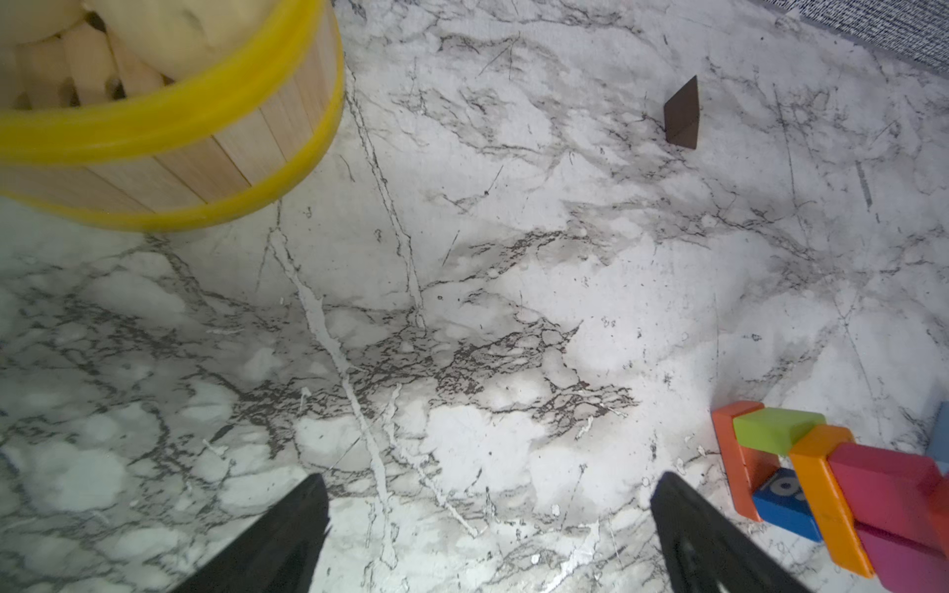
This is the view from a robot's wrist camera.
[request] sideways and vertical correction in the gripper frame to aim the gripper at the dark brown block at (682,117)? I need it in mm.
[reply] 137 mm right, 93 mm up
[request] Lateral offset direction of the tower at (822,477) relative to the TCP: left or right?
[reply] right
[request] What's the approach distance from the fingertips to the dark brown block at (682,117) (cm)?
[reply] ~19.5 cm
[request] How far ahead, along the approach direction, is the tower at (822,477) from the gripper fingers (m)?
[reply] ~0.043 m
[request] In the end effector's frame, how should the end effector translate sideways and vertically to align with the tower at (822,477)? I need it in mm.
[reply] 161 mm right, 52 mm down
